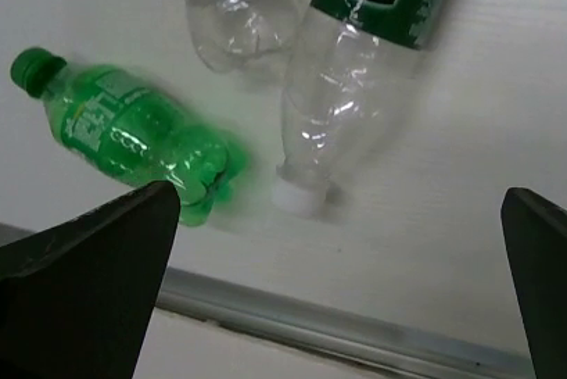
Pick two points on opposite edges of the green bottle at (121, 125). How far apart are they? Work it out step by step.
True size: about 16.4 cm
Edges: (16, 60), (230, 193)
Size in pixels = sqrt((230 - 16)^2 + (193 - 60)^2) = 252 px
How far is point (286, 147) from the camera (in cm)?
30.6
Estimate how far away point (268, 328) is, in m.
0.376
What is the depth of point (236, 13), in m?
0.290
